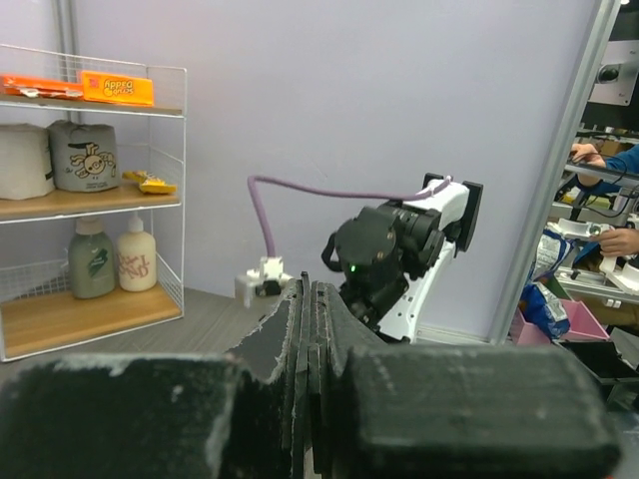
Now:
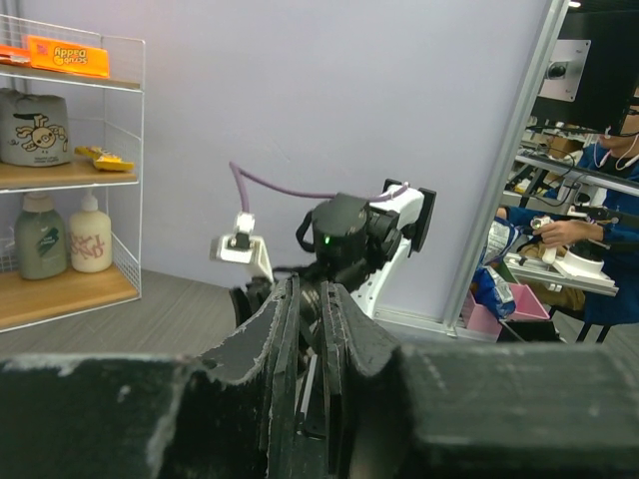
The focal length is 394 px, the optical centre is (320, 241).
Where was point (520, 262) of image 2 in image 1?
[572, 276]
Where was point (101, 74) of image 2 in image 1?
[146, 102]
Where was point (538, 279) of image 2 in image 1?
[594, 295]
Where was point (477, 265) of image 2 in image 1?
[526, 281]
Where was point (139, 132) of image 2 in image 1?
[181, 155]
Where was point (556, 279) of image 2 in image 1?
[614, 295]
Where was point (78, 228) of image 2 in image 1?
[125, 248]
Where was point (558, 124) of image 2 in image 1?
[608, 129]
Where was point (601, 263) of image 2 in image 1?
out of view
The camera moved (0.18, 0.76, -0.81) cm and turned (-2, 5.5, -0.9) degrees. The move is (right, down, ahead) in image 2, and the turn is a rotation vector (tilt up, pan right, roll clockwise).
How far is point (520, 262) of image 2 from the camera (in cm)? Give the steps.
Same point in image 1: (572, 276)
Lens distortion: small
With the camera's turn undone = (572, 276) rotated by (2, -5.5, 0.9) degrees = (521, 264)
Shift in y = 264 - 262 = 2 px, too small to triangulate
Estimated depth: about 133.6 cm
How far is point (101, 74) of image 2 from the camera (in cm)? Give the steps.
Same point in image 1: (146, 102)
Lens distortion: small
With the camera's turn undone = (146, 102) rotated by (2, -5.5, 0.9) degrees = (98, 76)
Shift in x = 98 - 101 = -3 px, too small to triangulate
Estimated depth: about 62.7 cm
